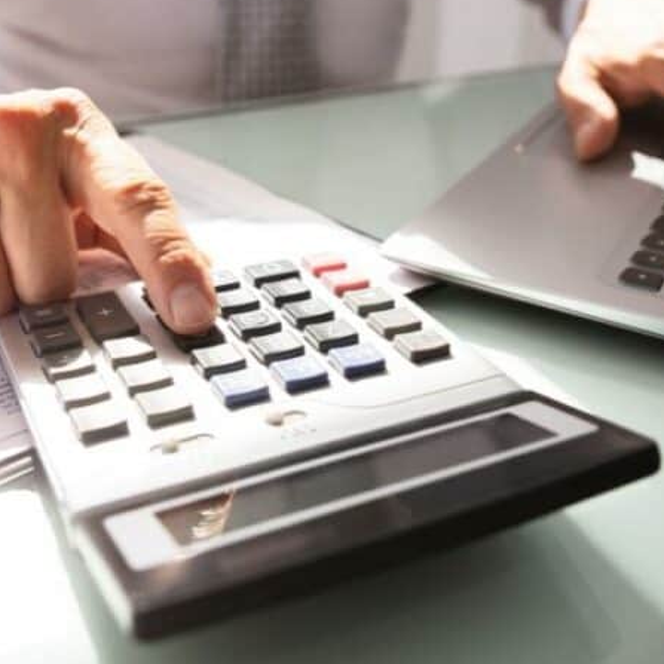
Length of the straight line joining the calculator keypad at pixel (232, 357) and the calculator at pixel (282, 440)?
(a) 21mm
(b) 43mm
(b) 43mm
